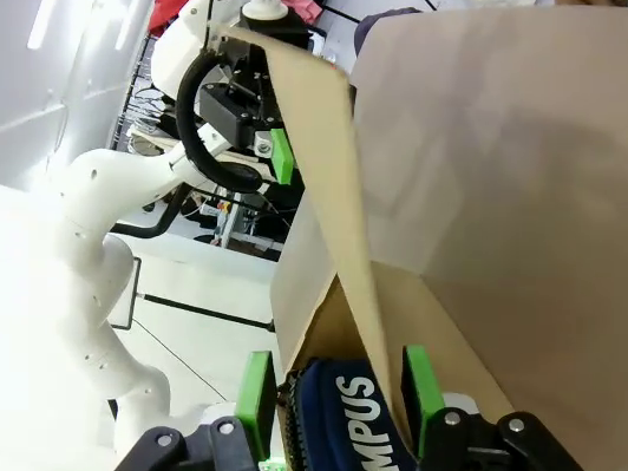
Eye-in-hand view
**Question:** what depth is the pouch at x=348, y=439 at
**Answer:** 11.6 inches

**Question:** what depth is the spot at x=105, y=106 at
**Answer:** 189.5 inches

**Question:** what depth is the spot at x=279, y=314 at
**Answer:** 31.0 inches

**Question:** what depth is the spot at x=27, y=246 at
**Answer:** 64.8 inches

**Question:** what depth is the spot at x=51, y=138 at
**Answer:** 134.3 inches

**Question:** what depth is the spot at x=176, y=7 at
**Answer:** 59.1 inches

